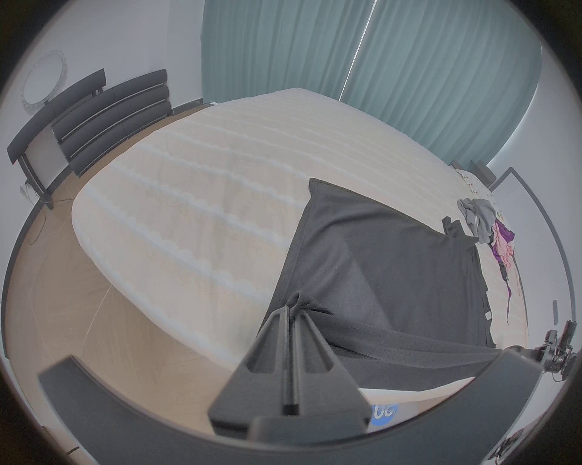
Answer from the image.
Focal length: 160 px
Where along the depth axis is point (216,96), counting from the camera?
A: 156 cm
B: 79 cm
A
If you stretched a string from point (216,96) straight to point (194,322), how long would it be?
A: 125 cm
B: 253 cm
B
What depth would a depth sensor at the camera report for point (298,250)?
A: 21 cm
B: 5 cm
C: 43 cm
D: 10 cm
A
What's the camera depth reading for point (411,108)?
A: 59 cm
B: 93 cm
B
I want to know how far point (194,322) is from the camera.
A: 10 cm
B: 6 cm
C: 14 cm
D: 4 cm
C
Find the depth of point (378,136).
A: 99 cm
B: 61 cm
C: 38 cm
B
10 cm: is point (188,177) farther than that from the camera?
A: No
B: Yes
B
